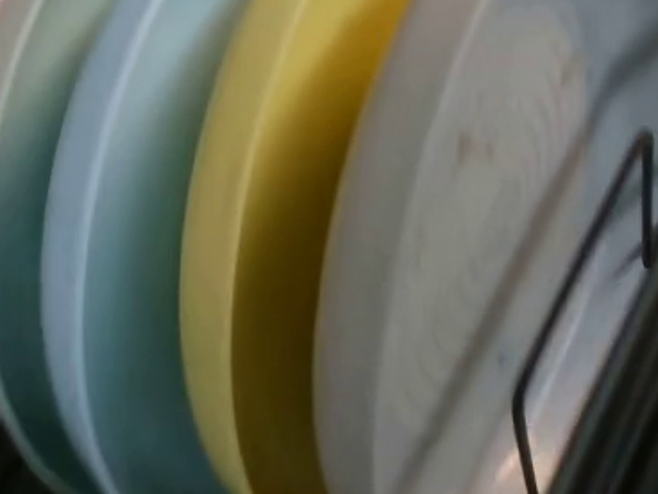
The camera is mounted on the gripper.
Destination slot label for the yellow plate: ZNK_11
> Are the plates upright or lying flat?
They are standing upright on their edges.
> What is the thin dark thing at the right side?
It is a bent piece of dark wire, like part of a rack.
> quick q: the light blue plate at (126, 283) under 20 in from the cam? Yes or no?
yes
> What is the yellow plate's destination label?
ZNK_11
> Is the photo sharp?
No, it is rather blurry and soft.
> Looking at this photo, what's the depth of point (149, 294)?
9.6 in
